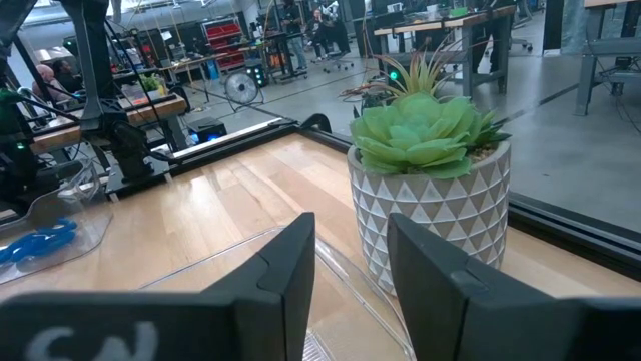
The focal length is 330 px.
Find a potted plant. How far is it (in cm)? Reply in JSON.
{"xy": [428, 154], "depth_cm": 21.1}
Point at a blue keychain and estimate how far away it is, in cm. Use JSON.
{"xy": [43, 241], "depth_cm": 47.5}
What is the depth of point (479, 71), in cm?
338.0
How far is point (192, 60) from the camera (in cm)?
388.4
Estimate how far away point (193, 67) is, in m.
4.034
